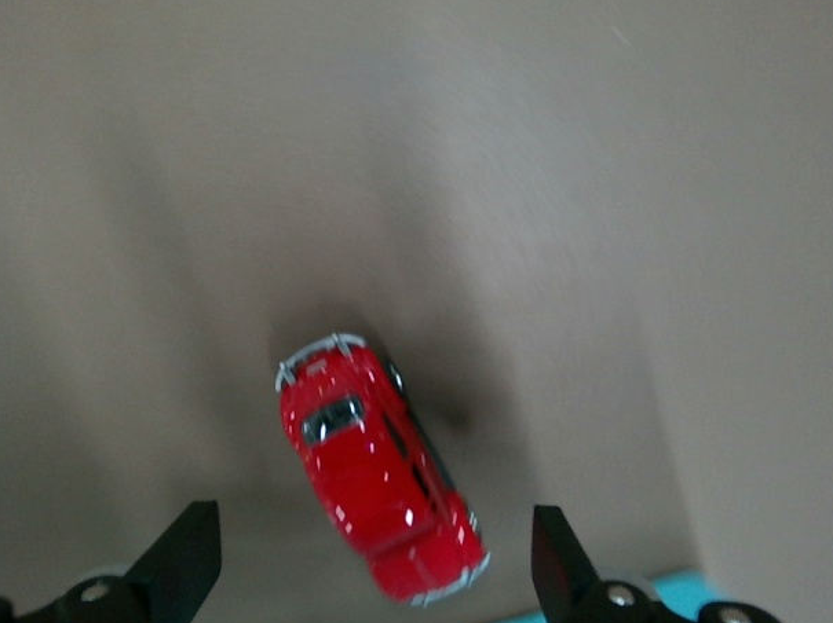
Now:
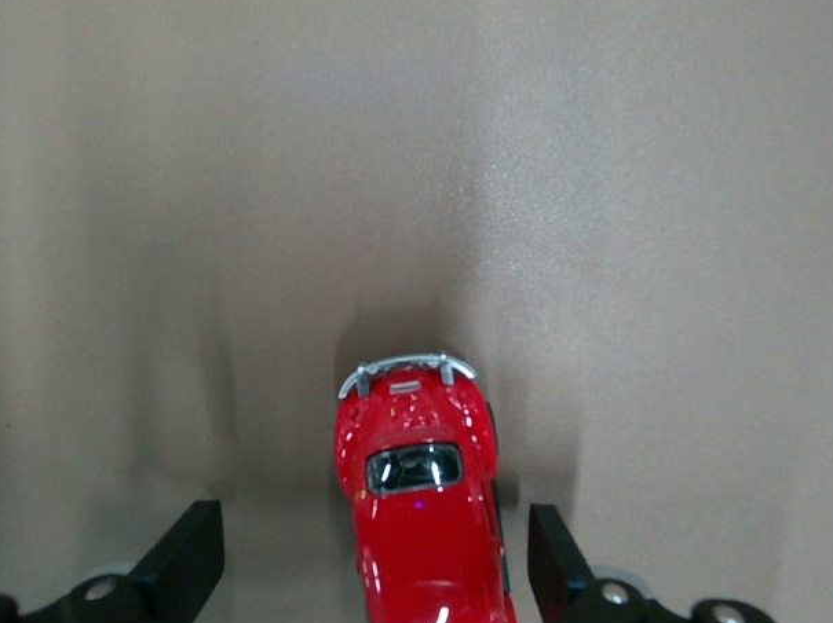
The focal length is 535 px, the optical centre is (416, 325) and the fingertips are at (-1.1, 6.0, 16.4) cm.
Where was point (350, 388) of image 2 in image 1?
[281, 381]
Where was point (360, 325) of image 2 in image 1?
[279, 334]
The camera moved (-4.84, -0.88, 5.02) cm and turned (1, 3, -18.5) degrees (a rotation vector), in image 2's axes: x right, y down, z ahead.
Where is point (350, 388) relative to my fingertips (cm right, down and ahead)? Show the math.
In image 1: (281, 381)
Lens distortion: small
With the camera's turn undone = (281, 381) rotated by (-1, -3, 18.5) degrees = (238, 340)
Disparity in x = 238 - 350 = -112 px
Pixels from centre = 238 - 416 = -178 px
Depth = (focal length × move right - pixels from centre × move ahead) / disparity = (535 × (-4.84) - (-178) × 5.02) / (-112) = (-2589.4 - (-893.56)) / (-112) = -1695.84 / (-112) = 15.1 cm
Right of the camera = (x - centre x) × depth / focal length = (350 - 416) × 15.1 / 535 = -1.9 cm
Down from the camera = (y - centre y) × depth / focal length = (388 - 325) × 15.1 / 535 = 1.8 cm
Offset = (right, down, depth) - fingertips = (-1.9, 1.8, 15.1) - (-1.1, 6.0, 16.4) = (-0.8, -4.2, -1.3) cm
Is that point where the fingertips would close? no
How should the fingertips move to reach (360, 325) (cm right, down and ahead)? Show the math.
In image 1: (279, 334)
Lens distortion: small
With the camera's turn undone = (279, 334) rotated by (-1, -3, 18.5) degrees = (252, 294)
Disparity in x = 252 - 360 = -108 px
Pixels from centre = 252 - 416 = -164 px
Depth = (focal length × move right - pixels from centre × move ahead) / disparity = (535 × (-4.84) - (-164) × 5.02) / (-108) = (-2589.4 - (-823.28)) / (-108) = -1766.12 / (-108) = 16.4 cm
Right of the camera = (x - centre x) × depth / focal length = (360 - 416) × 16.4 / 535 = -1.7 cm
Down from the camera = (y - centre y) × depth / focal length = (325 - 325) × 16.4 / 535 = 0.0 cm
Offset = (right, down, depth) - fingertips = (-1.7, 0.0, 16.4) - (-1.1, 6.0, 16.4) = (-0.6, -6.0, 0.0) cm
Is that point where the fingertips would close? no
